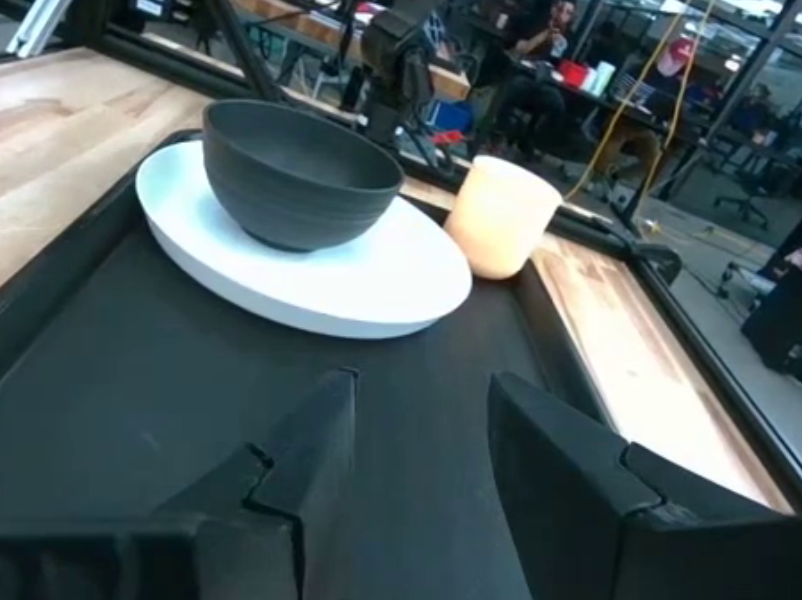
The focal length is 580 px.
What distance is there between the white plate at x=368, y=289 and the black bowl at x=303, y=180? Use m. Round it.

0.11 m

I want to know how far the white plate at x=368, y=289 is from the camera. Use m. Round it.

0.43 m

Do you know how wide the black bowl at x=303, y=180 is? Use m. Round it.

0.13 m

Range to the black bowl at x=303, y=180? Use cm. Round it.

36 cm

